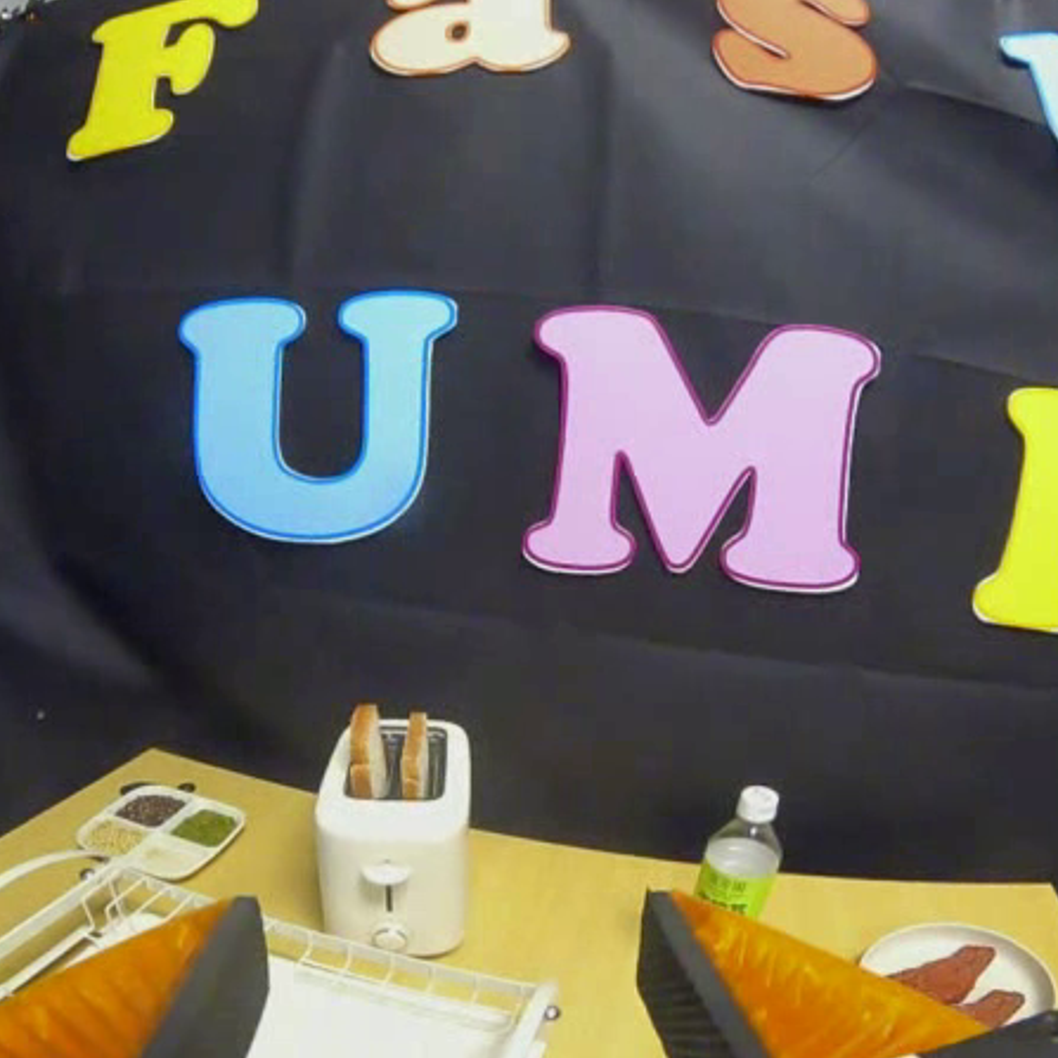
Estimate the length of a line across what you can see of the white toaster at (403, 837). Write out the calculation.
Actual size ~ 10.7 cm
Endpoints: (318, 837), (465, 837)
Size in pixels = 465 - 318 = 147 px
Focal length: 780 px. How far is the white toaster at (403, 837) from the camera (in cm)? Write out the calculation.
Distance = focal length * actual size / size in pixels = 780 * 10.7 / 147 = 56.8 cm
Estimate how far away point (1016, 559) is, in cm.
66.3
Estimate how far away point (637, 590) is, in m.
0.759
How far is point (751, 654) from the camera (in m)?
0.748
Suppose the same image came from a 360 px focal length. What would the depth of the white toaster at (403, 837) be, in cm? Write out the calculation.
Distance = focal length * actual size / size in pixels = 360 * 10.7 / 147 = 26.2 cm
